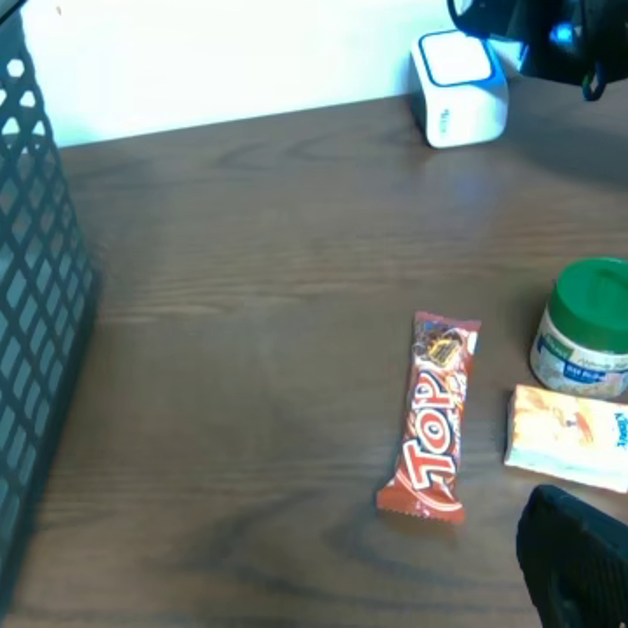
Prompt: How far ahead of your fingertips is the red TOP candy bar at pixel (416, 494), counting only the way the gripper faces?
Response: Around 0.205 m

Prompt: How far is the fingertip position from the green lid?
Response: Around 0.356 m

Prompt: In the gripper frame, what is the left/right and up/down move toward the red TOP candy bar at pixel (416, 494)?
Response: Right: 0.108 m, down: 0.192 m

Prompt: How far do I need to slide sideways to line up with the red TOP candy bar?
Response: Right: 0.108 m

